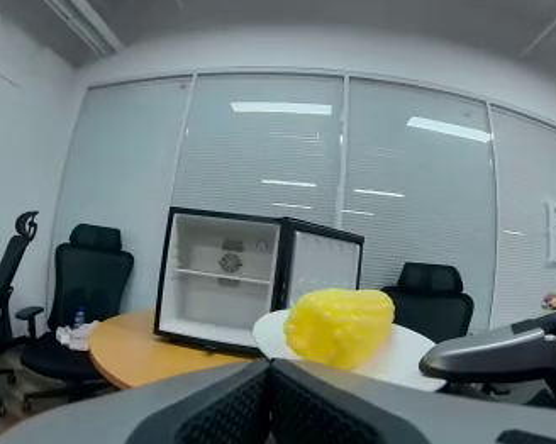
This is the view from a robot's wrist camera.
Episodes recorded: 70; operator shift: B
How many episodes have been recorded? 70 episodes
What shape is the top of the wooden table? Round
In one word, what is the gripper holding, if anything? Nothing
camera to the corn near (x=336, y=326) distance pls Around 0.5 feet.
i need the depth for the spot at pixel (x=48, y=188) Around 5.4 feet.
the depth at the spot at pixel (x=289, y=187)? Around 5.0 feet.
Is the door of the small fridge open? Yes, the fridge door is open.
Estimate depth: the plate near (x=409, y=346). Around 0.6 feet.
